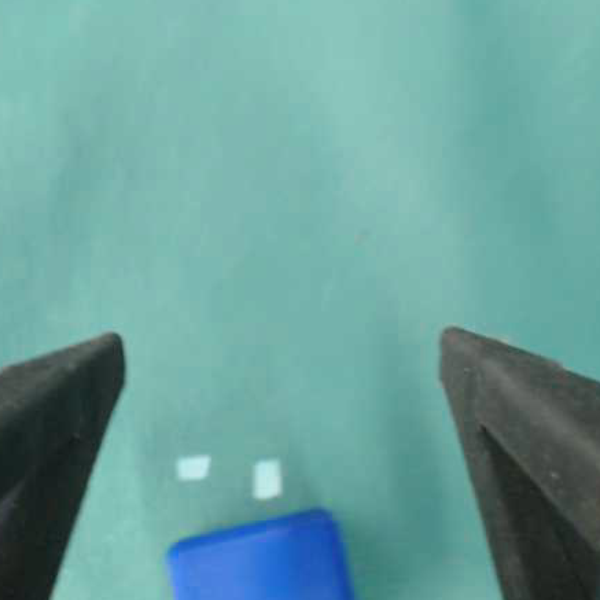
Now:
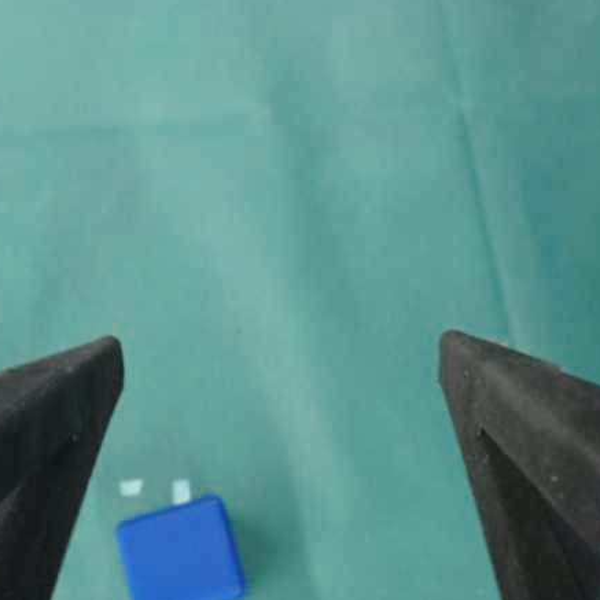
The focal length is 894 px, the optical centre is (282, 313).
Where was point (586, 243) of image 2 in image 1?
out of view
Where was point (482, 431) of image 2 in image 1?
on the gripper
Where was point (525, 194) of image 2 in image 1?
out of view
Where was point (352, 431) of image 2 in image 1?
hidden
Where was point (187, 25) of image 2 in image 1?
out of view
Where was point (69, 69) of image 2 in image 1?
out of view
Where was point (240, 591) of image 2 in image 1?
out of view
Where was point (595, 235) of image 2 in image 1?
out of view
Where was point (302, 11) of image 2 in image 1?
out of view
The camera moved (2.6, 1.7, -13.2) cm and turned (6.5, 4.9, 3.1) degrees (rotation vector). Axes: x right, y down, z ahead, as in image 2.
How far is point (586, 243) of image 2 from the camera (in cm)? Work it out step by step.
In image 1: out of view, so can't triangulate
Depth: about 40.7 cm
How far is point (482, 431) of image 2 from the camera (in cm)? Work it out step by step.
In image 1: it moves with the camera, so can't triangulate
Depth: about 13.8 cm
